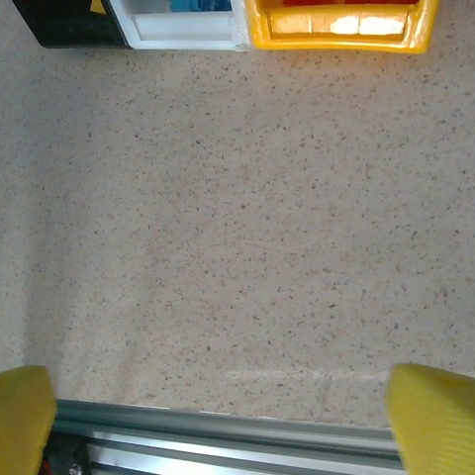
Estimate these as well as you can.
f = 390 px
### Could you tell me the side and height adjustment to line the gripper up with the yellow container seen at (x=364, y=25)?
95 millimeters right and 88 millimeters up.

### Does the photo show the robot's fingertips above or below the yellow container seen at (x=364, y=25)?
In the photo, the robot's fingertips are below the yellow container seen at (x=364, y=25).

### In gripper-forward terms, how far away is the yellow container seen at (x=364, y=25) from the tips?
I'd say 216 millimeters.

